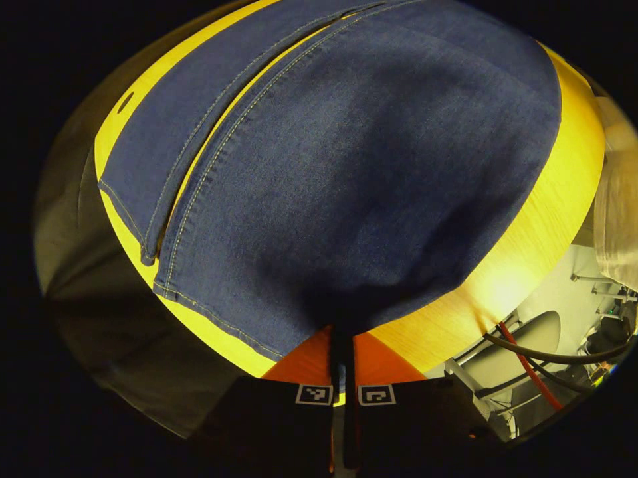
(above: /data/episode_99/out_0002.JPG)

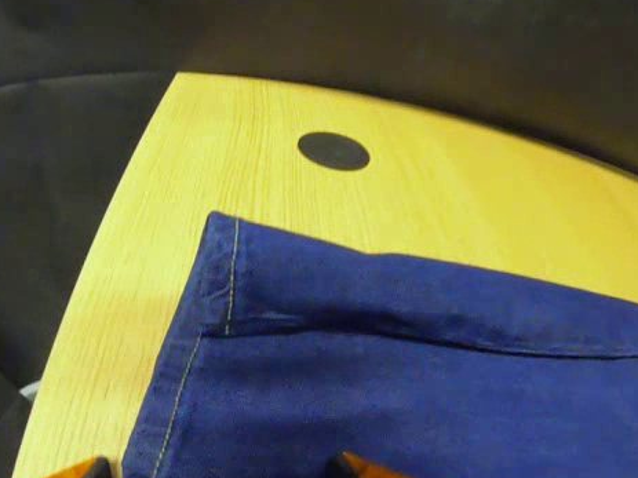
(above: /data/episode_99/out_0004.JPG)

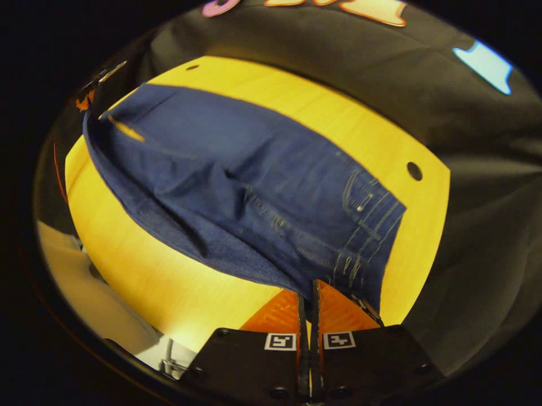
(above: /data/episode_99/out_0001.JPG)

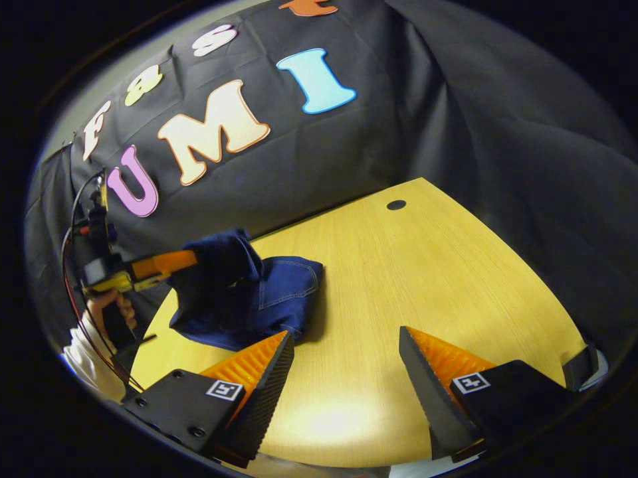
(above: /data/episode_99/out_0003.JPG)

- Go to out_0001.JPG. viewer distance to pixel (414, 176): 12.0 inches.
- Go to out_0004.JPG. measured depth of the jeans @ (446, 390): 7.3 inches.
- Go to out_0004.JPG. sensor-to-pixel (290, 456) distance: 5.7 inches.
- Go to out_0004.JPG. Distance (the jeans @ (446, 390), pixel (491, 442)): 1.4 inches.
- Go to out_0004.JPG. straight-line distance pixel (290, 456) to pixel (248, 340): 2.3 inches.
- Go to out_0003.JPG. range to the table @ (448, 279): 11.2 inches.
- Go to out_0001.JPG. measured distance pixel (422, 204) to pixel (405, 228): 3.4 inches.
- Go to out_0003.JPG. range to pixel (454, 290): 10.3 inches.
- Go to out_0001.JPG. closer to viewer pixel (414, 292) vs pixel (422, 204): Pixel (414, 292).
